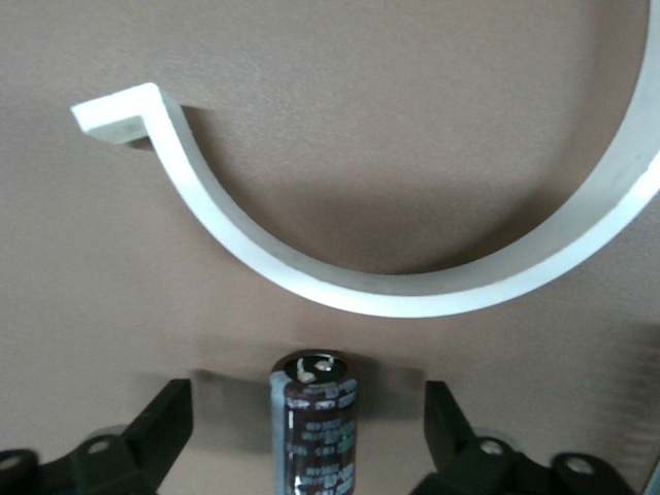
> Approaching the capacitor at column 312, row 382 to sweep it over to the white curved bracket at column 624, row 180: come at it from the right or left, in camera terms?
left
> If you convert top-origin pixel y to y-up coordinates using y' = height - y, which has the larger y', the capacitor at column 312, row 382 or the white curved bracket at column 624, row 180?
the white curved bracket
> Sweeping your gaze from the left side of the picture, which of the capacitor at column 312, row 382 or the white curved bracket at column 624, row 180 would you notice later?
the white curved bracket
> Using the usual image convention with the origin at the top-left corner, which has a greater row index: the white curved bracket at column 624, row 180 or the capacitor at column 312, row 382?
the capacitor
